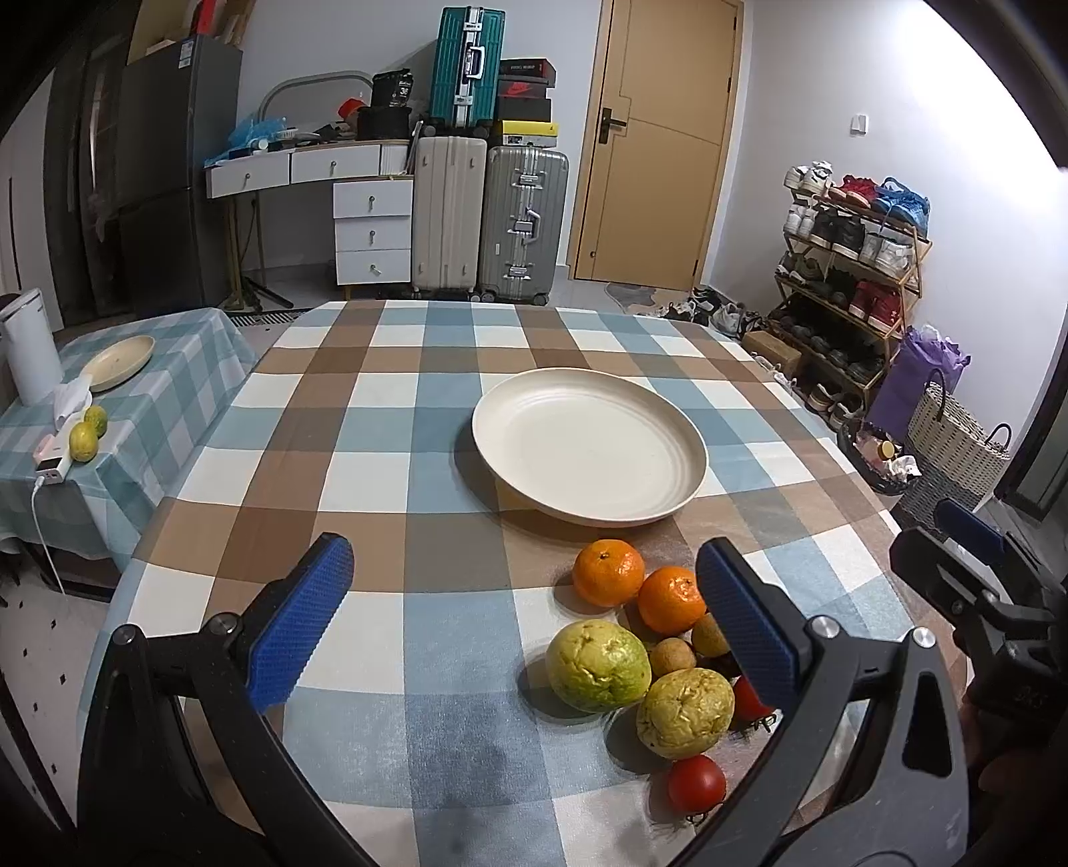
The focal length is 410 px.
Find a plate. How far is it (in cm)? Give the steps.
Position in the image: (591, 447)
Endpoints: (477, 406), (699, 487)
Size in the image = √((699 − 477)² + (487 − 406)²) = 236 px
Actual size ≈ 22.0 cm
Distance from the camera = focal length × actual size / size in the image = 410 × 22.0 / 236 = 38.2 cm
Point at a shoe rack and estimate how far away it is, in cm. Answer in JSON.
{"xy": [832, 260], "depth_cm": 137.6}
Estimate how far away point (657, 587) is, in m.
0.238
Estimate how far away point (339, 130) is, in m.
1.687
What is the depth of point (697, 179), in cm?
240.0
